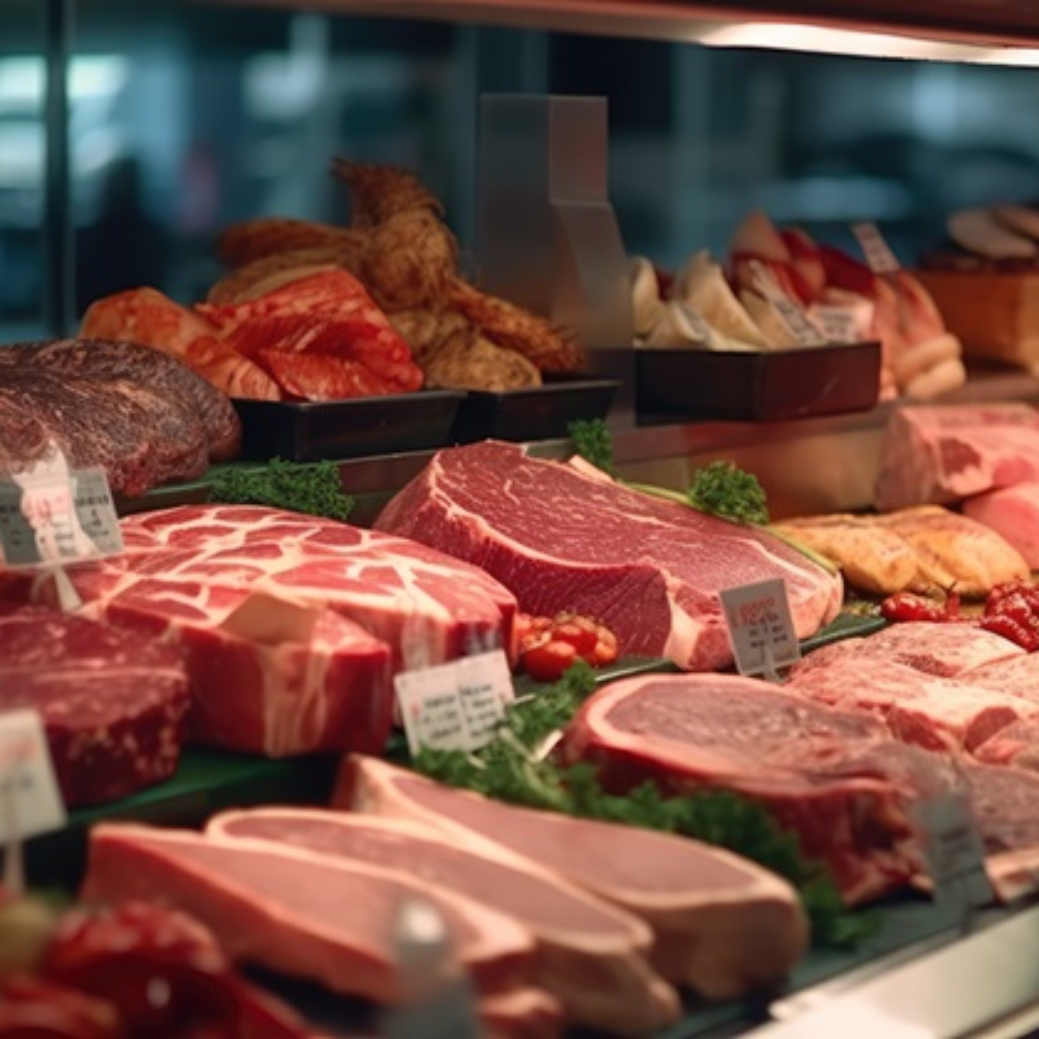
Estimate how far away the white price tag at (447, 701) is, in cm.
308.2
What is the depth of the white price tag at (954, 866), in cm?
273.4
